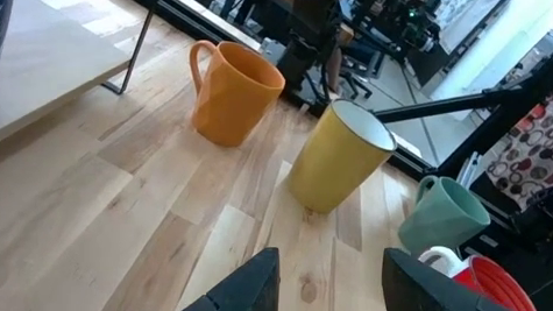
To get the cream mug seen at (337, 156) sliding toward the green mug seen at (445, 216), which side of it do I hit, right or left, camera view?
Left

If the green mug seen at (445, 216) is struck on the side facing toward the orange mug seen at (235, 93), which way does it get knocked from the camera's view, right or left?
Right

An instruction says 'move ___ from the cream mug seen at (337, 156) to reach the orange mug seen at (235, 93)' in the camera's view. Which word would make it wrong, right or left?
Right

